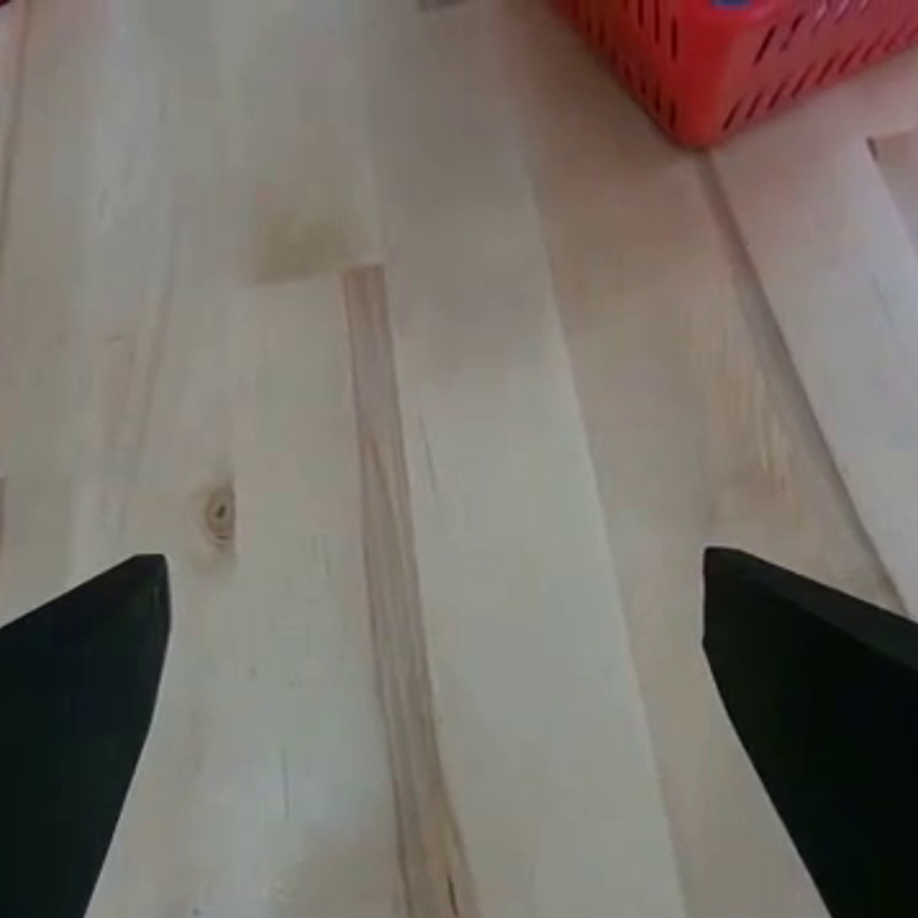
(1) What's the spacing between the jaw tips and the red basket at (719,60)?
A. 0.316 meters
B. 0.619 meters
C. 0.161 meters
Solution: C
